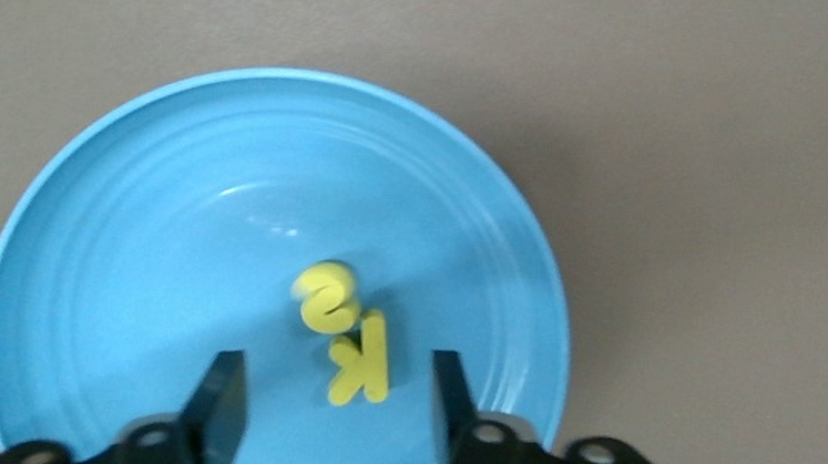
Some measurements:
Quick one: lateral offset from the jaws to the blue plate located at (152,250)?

2.7 inches to the left.

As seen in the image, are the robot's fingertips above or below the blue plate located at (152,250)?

Below.

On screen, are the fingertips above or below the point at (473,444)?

Above.

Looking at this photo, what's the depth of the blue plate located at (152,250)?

~8.3 inches.

